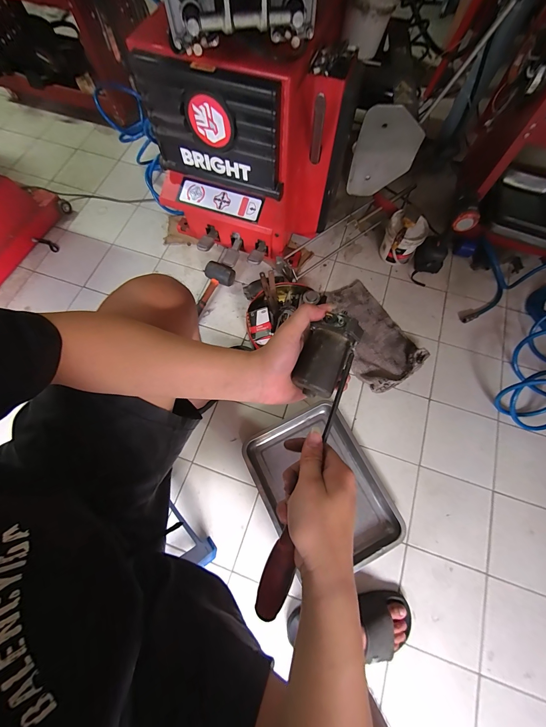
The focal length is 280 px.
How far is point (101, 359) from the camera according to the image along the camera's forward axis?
0.30m

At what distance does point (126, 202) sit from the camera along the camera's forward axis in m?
1.09

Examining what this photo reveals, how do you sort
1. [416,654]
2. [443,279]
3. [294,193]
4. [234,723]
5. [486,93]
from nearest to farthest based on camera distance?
[234,723]
[416,654]
[294,193]
[443,279]
[486,93]

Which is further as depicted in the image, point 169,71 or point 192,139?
point 192,139

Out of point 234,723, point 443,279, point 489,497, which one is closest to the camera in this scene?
point 234,723

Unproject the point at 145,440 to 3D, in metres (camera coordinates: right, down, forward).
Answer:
(-0.181, 0.108, 0.399)

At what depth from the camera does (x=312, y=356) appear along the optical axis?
0.32 m

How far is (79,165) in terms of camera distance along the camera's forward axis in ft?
3.70

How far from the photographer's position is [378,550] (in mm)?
679

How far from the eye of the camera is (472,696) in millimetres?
617

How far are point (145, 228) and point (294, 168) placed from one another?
1.967 feet

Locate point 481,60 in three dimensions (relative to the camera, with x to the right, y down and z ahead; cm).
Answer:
(64.2, -93.2, 87.0)

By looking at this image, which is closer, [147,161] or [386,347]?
[386,347]

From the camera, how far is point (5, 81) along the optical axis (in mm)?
1181

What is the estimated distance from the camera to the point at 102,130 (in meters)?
1.20

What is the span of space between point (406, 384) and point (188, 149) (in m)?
0.86

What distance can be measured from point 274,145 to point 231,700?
2.915 feet

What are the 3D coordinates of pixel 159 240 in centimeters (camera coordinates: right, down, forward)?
(-41.3, -44.9, 102.8)

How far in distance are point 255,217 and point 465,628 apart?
1133 mm

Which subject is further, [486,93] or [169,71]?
[486,93]

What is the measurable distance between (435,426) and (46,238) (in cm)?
142.9

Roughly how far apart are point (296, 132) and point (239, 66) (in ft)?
0.69

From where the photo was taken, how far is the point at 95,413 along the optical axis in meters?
0.35
